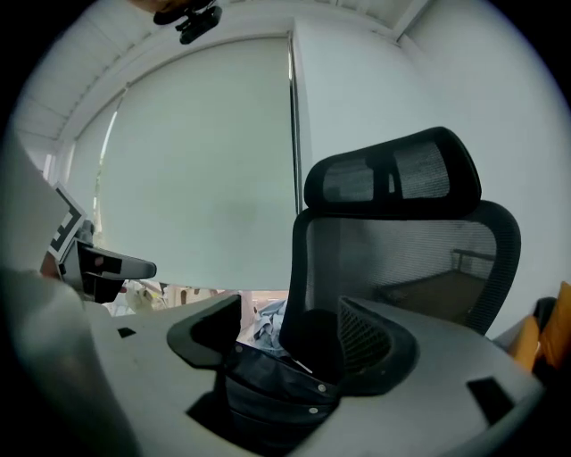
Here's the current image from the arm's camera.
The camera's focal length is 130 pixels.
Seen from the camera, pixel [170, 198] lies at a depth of 62.4 cm.
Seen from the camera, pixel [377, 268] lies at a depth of 26.3 cm.
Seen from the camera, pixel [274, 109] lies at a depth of 62.5 cm.
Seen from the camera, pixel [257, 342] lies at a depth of 52.3 cm.
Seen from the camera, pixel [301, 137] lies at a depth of 60.7 cm.
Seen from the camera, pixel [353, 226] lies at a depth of 32.2 cm.
